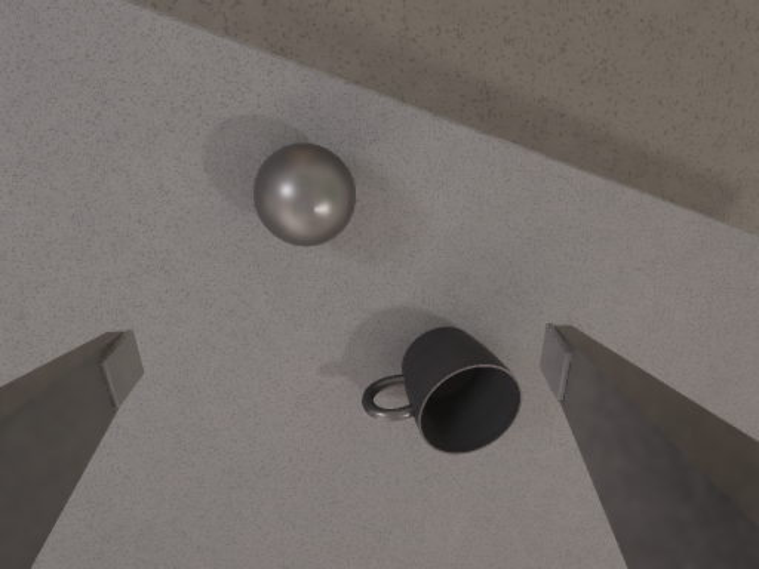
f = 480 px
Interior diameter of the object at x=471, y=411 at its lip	3.3 inches
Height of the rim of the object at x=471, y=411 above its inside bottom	2.6 inches
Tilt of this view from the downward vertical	29°
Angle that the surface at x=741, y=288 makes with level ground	0°
